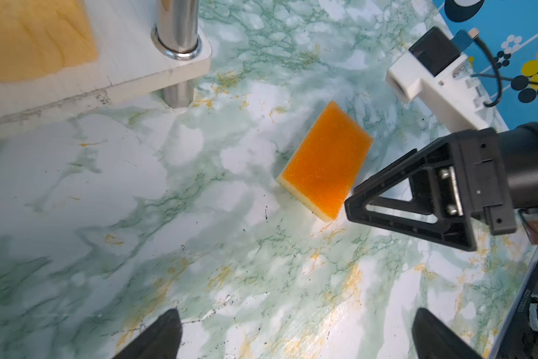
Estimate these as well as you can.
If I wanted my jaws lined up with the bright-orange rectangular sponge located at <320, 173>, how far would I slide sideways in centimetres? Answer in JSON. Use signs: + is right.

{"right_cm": 2.7}

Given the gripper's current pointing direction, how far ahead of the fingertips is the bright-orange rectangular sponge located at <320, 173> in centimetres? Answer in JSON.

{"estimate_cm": 15.7}

